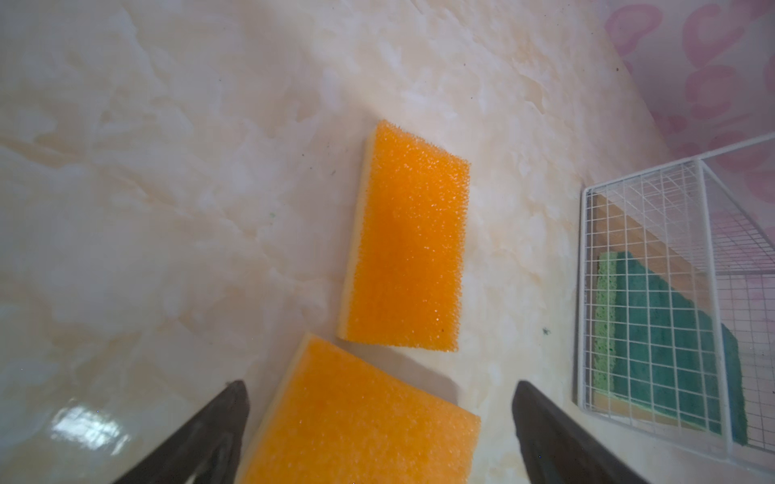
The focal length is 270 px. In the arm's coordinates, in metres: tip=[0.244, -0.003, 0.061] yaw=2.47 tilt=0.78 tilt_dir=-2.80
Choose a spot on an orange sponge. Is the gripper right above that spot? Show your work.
Orange sponge: at (348, 426)
Going straight down, the gripper lands at: (336, 371)
Offset right in the image ≈ 0.006 m
Offset up in the image ≈ -0.024 m
Image right, in the arm's axes = (cos(yaw), sin(yaw)) = (cos(2.47), sin(2.47)) = (-0.783, 0.622)
Image up, in the arm's axes = (-sin(yaw), cos(yaw)) = (-0.622, -0.783)
Move = offset right · image right + offset up · image up = 0.006 · (-0.783, 0.622) + (-0.024) · (-0.622, -0.783) = (0.010, 0.023) m
Goal = tip + move = (0.244, -0.003) + (0.010, 0.023) = (0.254, 0.020) m
Length of the move = √(0.010² + 0.023²) = 0.025 m
Lined up (within 0.02 m)? 0.025 ≥ 0.02, so no
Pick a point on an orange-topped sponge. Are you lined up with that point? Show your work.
Orange-topped sponge: at (405, 268)
Going straight down, the gripper lands at: (336, 371)
Offset right in the image ≈ 0.037 m
Offset up in the image ≈ 0.046 m
Image right, in the arm's axes = (cos(yaw), sin(yaw)) = (cos(2.47), sin(2.47)) = (-0.783, 0.622)
Image up, in the arm's axes = (-sin(yaw), cos(yaw)) = (-0.622, -0.783)
Move = offset right · image right + offset up · image up = 0.037 · (-0.783, 0.622) + 0.046 · (-0.622, -0.783) = (-0.058, -0.013) m
Goal = tip + move = (0.244, -0.003) + (-0.058, -0.013) = (0.186, -0.016) m
Length of the move = √((-0.058)² + (-0.013)²) = 0.059 m
Lined up (within 0.02 m)? 0.059 ≥ 0.02, so no
